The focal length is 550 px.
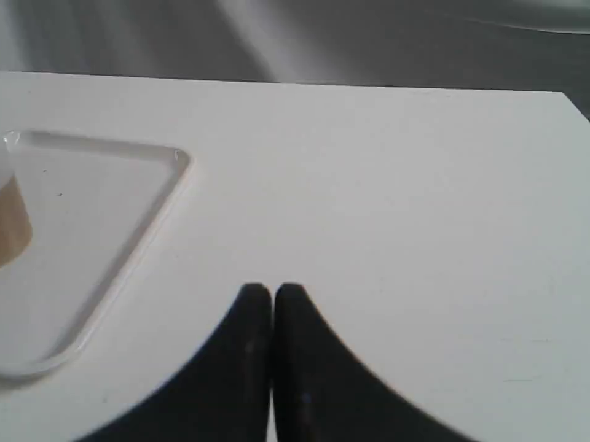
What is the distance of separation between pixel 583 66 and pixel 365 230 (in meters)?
0.876

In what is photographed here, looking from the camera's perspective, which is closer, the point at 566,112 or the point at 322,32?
the point at 566,112

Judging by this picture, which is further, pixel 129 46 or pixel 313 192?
pixel 129 46

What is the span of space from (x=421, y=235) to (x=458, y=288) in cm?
6.3

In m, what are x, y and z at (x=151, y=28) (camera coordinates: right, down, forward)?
(-0.288, -0.387, 1.087)

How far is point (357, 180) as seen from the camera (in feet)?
1.665

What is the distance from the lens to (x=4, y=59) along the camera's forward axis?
1.103m

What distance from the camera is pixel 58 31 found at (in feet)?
3.538

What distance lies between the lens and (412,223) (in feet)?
1.510

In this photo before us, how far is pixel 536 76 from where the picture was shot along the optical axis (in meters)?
1.112

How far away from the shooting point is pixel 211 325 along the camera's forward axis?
1.138ft

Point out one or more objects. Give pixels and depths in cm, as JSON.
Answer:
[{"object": "tray", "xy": [119, 202], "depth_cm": 44.8}]

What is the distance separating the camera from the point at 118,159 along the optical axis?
1.648ft

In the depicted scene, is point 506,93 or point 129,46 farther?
point 129,46

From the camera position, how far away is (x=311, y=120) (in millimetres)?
604

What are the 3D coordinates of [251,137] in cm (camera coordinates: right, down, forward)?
(-4.4, -8.6, 56.0)

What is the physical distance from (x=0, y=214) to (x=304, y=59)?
33.70 inches

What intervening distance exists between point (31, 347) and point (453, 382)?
0.249m
